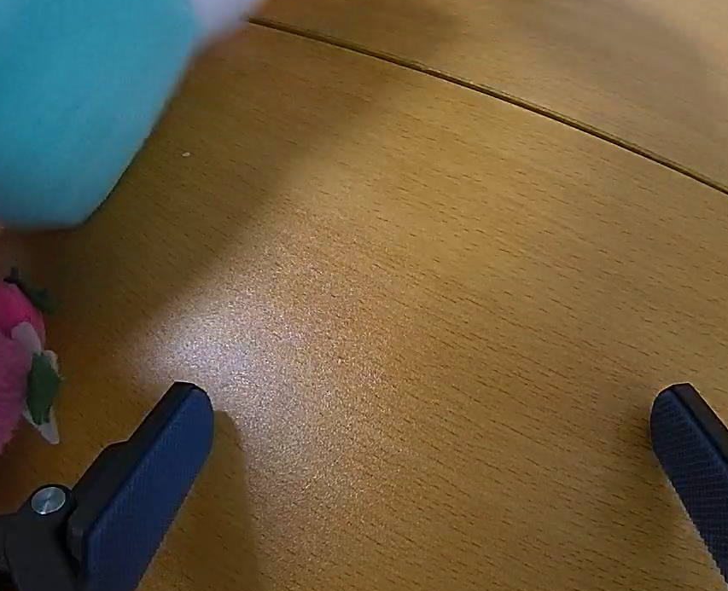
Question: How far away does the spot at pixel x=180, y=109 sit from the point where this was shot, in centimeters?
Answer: Roughly 18.4 centimeters.

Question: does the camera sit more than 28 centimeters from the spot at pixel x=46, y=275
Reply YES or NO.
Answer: NO.

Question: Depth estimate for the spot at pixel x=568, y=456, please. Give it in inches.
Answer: Roughly 4.3 inches.

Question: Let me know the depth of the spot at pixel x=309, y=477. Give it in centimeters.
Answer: Roughly 11.4 centimeters.

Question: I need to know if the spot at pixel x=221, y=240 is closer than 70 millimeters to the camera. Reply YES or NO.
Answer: NO.

